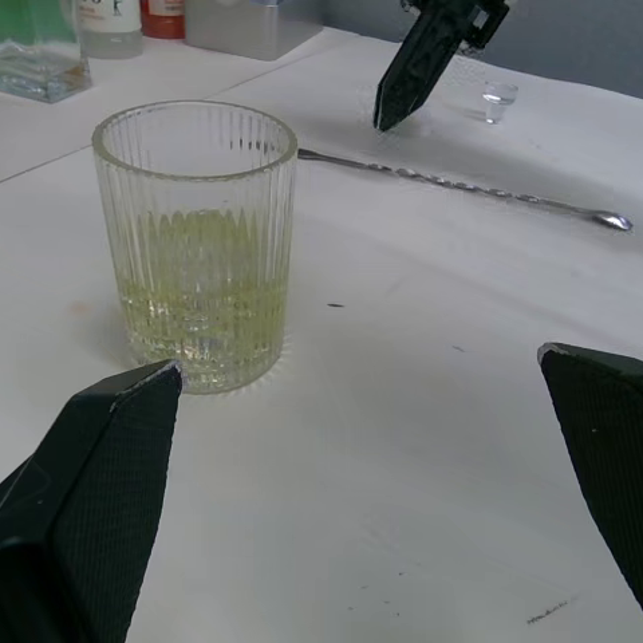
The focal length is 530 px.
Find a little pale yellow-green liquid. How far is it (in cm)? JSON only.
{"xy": [201, 275], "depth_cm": 18.6}
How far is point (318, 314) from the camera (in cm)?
25.9
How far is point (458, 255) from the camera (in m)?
0.308
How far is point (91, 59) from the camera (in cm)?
49.7
